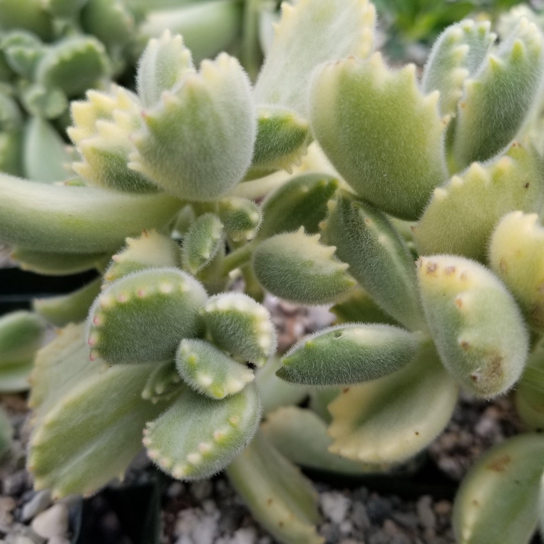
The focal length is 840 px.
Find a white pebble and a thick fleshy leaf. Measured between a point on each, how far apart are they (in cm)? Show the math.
White pebble: at (51, 521), depth ≈ 21.2 cm
Thick fleshy leaf: at (380, 133), depth ≈ 16.5 cm
Difference in the image plane ≈ 11.9 cm
Depth difference = 21.2 - 16.5 = 4.7 cm
Total distance = √(difference in the image plane² + depth difference²) = √(11.9² + 4.7²) = 12.8 cm
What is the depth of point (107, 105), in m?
0.19
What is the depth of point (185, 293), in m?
0.16
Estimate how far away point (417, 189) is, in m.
0.17
